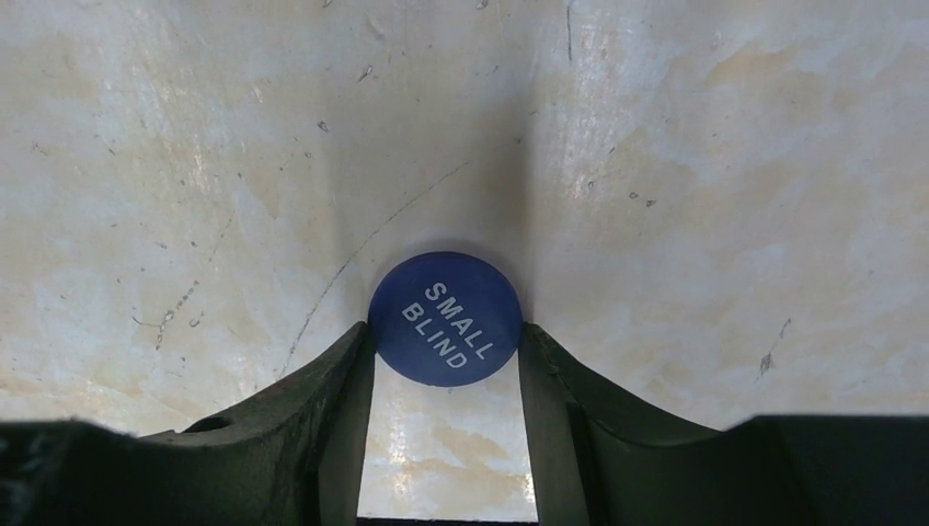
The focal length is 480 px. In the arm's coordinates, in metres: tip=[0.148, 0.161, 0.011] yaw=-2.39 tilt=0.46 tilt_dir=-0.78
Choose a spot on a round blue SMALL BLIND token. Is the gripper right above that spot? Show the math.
Round blue SMALL BLIND token: pixel (443, 315)
Going straight down, the gripper lands at: (452, 331)
Gap right in the image ≈ -0.002 m
Gap up in the image ≈ 0.009 m
Image right, in the arm's axes = (cos(yaw), sin(yaw)) = (cos(-2.39), sin(-2.39)) = (-0.731, -0.683)
Image up, in the arm's axes = (-sin(yaw), cos(yaw)) = (0.683, -0.731)
Move = gap right × image right + gap up × image up = -0.002 × (-0.731, -0.683) + 0.009 × (0.683, -0.731) = (0.008, -0.005) m
New position = tip + move = (0.148, 0.161) + (0.008, -0.005) = (0.156, 0.156) m
Distance to move = √(0.008² + (-0.005)²) = 0.009 m
Lined up (within 0.02 m)? 0.009 < 0.02, so yes
